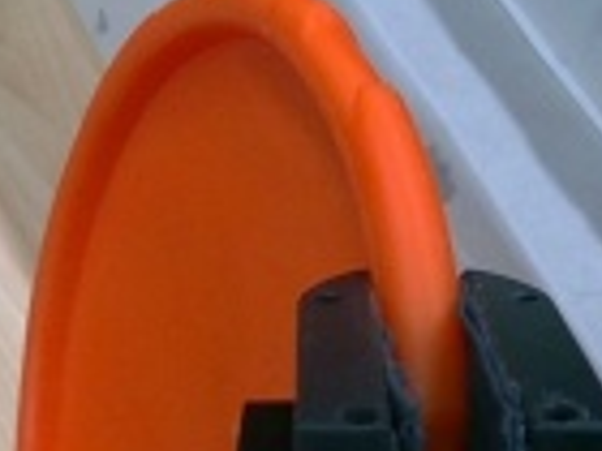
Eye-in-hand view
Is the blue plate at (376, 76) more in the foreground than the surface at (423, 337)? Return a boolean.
I'd need a view that shows the blue plate, and this one doesn't.
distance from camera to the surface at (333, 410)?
8.0 cm.
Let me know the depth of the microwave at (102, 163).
I don't see any microwave in this image.
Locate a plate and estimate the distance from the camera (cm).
(230, 302), 19.4 cm
